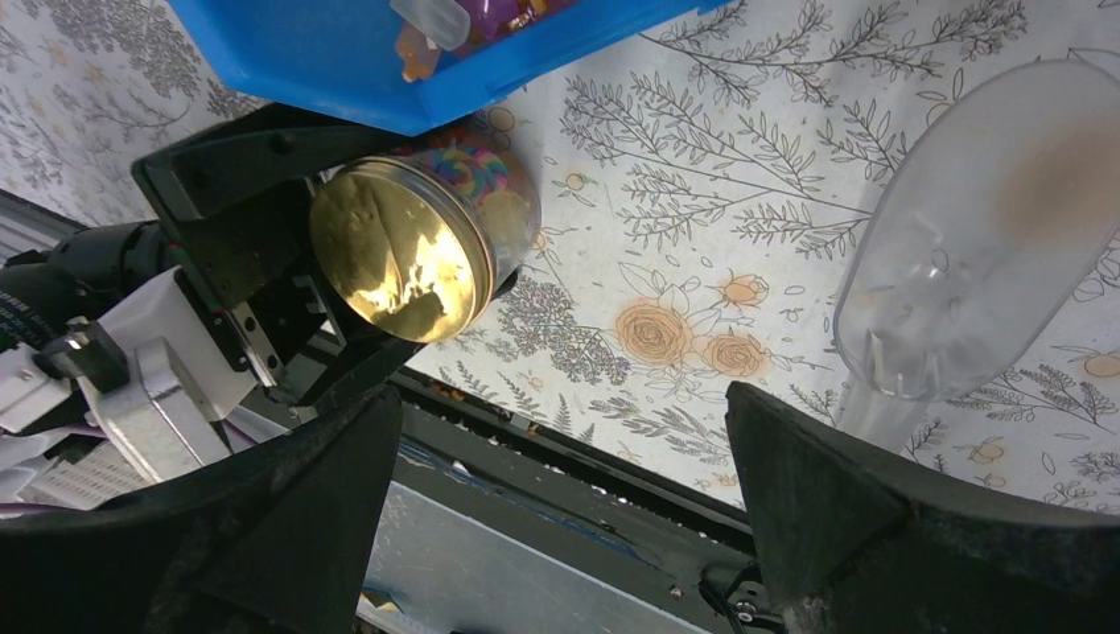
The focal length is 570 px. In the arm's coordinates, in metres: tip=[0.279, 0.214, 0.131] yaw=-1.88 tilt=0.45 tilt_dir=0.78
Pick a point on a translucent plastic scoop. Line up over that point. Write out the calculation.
Translucent plastic scoop: pixel (993, 227)
Going straight down, the gripper lands at: (684, 190)
Offset right in the picture ≈ 0.113 m
Offset up in the picture ≈ 0.007 m (measured parallel to the ground, though from here the point appears below the landing spot)
Picture right, in the arm's axes = (cos(yaw), sin(yaw)) = (cos(-1.88), sin(-1.88)) = (-0.304, -0.953)
Picture up, in the arm's axes = (-sin(yaw), cos(yaw)) = (0.953, -0.304)
Move = offset right * picture right + offset up * picture up = 0.113 * (-0.304, -0.953) + 0.007 * (0.953, -0.304) = (-0.028, -0.110) m
New position = tip + move = (0.279, 0.214) + (-0.028, -0.110) = (0.251, 0.104) m
Length of the move = sqrt((-0.028)^2 + (-0.110)^2) = 0.114 m
Lined up already (within 0.02 m)? 0.114 >= 0.02, so no
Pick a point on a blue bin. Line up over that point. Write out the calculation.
Blue bin: pixel (301, 52)
Going straight down, the gripper lands at: (684, 190)
Offset right in the picture ≈ -0.095 m
Offset up in the picture ≈ 0.068 m
Picture right, in the arm's axes = (cos(yaw), sin(yaw)) = (cos(-1.88), sin(-1.88)) = (-0.304, -0.953)
Picture up, in the arm's axes = (-sin(yaw), cos(yaw)) = (0.953, -0.304)
Move = offset right * picture right + offset up * picture up = -0.095 * (-0.304, -0.953) + 0.068 * (0.953, -0.304) = (0.094, 0.070) m
New position = tip + move = (0.279, 0.214) + (0.094, 0.070) = (0.373, 0.284) m
Length of the move = sqrt(0.094^2 + 0.070^2) = 0.117 m
Lined up already (within 0.02 m)? 0.117 >= 0.02, so no
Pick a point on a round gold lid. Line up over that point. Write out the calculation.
Round gold lid: pixel (394, 234)
Going straight down, the gripper lands at: (684, 190)
Offset right in the picture ≈ -0.101 m
Offset up in the picture ≈ -0.008 m
Picture right, in the arm's axes = (cos(yaw), sin(yaw)) = (cos(-1.88), sin(-1.88)) = (-0.304, -0.953)
Picture up, in the arm's axes = (-sin(yaw), cos(yaw)) = (0.953, -0.304)
Move = offset right * picture right + offset up * picture up = -0.101 * (-0.304, -0.953) + (-0.008) * (0.953, -0.304) = (0.023, 0.099) m
New position = tip + move = (0.279, 0.214) + (0.023, 0.099) = (0.302, 0.313) m
Length of the move = sqrt(0.023^2 + 0.099^2) = 0.102 m
Lined up already (within 0.02 m)? 0.102 >= 0.02, so no
